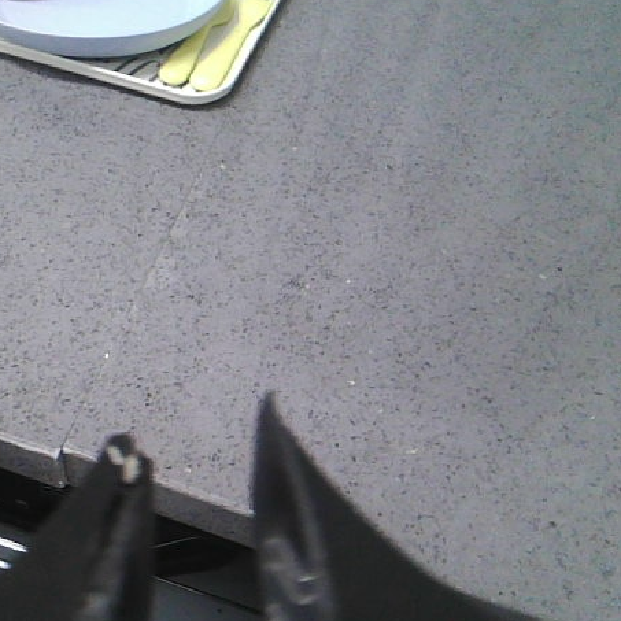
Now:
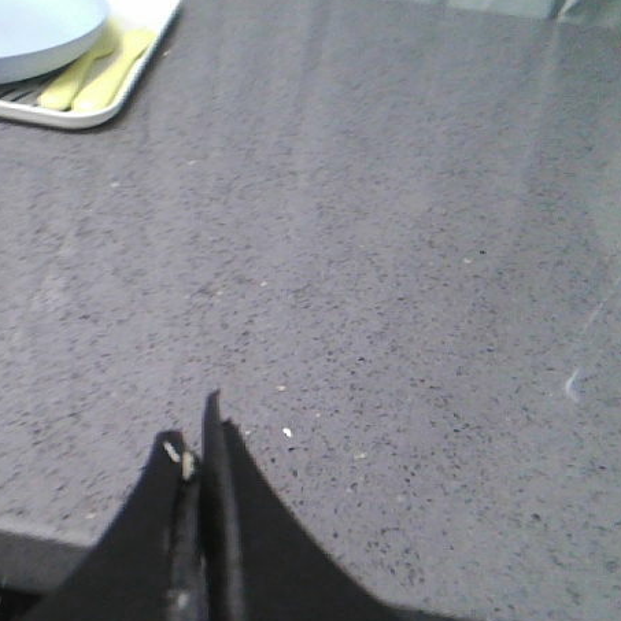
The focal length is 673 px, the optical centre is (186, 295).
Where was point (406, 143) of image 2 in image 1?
[505, 143]
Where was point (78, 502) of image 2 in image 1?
[179, 457]
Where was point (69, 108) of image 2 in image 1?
[186, 83]
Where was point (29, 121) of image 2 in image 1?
[149, 94]
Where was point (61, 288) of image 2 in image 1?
[171, 267]
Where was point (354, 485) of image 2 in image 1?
[401, 476]
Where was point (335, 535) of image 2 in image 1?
[379, 514]
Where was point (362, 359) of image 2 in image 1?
[427, 364]
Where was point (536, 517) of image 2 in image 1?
[552, 524]
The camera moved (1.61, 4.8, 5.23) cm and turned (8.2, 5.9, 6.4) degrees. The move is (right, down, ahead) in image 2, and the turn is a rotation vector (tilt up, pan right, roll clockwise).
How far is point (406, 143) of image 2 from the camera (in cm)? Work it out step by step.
Match in image 1: (505, 143)
Lens distortion: small
Corrected for the turn = (505, 143) rotated by (-8.2, -5.9, -6.4) degrees = (405, 217)
Disparity in y = 217 - 143 = 74 px
Pixels from centre = 217 - 295 = -78 px
Depth = (focal length × move down - pixels from centre × move ahead) / disparity = (673 × 4.8 - (-78) × 5.23) / 74 = (3230.4 - (-407.94)) / 74 = 3638.34 / 74 = 49.2 cm
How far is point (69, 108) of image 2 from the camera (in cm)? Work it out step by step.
Match in image 1: (186, 83)
Lens distortion: small
Corrected for the turn = (186, 83) rotated by (-8.2, -5.9, -6.4) degrees = (100, 189)
Disparity in y = 189 - 108 = 81 px
Pixels from centre = 189 - 295 = -106 px
Depth = (focal length × move down - pixels from centre × move ahead) / disparity = (673 × 4.8 - (-106) × 5.23) / 81 = (3230.4 - (-554.38)) / 81 = 3784.78 / 81 = 46.7 cm
